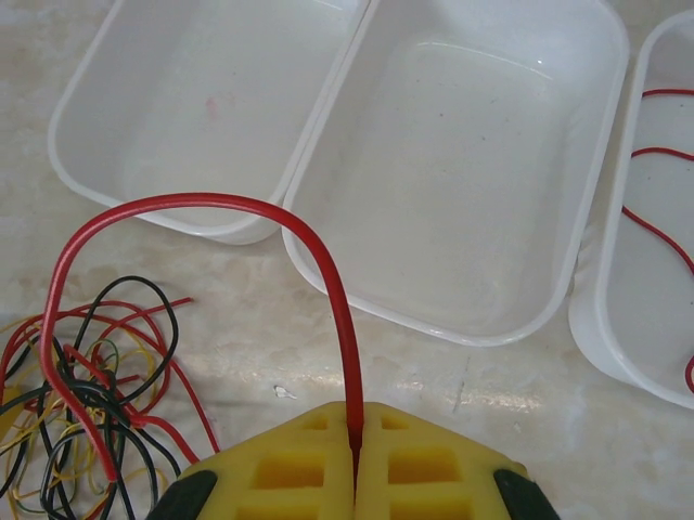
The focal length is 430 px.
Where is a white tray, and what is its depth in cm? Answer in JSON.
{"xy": [445, 181], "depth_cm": 31.1}
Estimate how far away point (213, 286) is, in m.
0.30
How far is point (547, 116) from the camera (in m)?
0.32
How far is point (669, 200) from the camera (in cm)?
29.8
